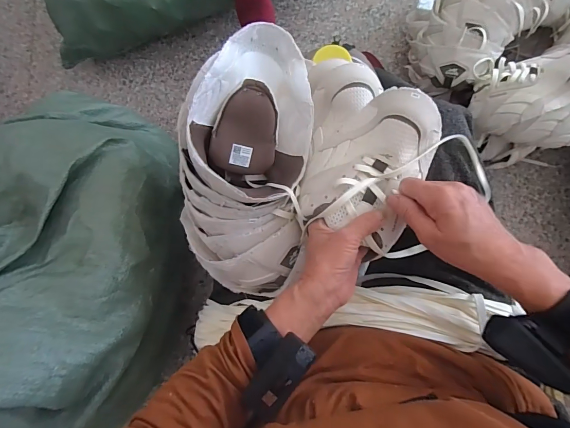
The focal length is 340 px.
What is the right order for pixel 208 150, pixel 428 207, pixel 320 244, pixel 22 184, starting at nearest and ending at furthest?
1. pixel 428 207
2. pixel 320 244
3. pixel 208 150
4. pixel 22 184

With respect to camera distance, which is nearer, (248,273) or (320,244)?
(320,244)

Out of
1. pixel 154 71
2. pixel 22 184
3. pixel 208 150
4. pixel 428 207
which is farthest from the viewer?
pixel 154 71

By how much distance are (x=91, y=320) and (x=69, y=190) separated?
185 millimetres

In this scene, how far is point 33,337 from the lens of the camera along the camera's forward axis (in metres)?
0.42

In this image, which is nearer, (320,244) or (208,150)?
(320,244)

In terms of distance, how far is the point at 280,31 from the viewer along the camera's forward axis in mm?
396

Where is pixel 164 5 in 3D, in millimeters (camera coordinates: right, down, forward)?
(-266, -463, 718)

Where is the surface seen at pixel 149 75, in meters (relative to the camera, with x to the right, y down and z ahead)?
(-0.380, -0.390, 0.927)

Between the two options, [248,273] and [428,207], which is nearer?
[428,207]

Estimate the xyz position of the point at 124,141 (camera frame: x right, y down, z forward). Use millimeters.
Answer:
(-261, -120, 546)

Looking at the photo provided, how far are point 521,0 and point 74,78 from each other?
1070 millimetres

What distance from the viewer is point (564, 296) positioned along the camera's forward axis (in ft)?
0.94

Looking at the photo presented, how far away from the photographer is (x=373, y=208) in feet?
1.30

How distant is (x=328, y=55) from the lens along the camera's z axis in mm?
473

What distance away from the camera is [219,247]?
1.482ft

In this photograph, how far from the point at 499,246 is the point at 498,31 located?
489mm

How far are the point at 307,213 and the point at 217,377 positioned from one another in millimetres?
194

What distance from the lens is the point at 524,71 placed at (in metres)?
0.58

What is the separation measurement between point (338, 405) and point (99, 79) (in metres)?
1.01

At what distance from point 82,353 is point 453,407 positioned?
16.45 inches

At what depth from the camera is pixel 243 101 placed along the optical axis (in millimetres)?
421

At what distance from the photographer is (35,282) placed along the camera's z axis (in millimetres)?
458
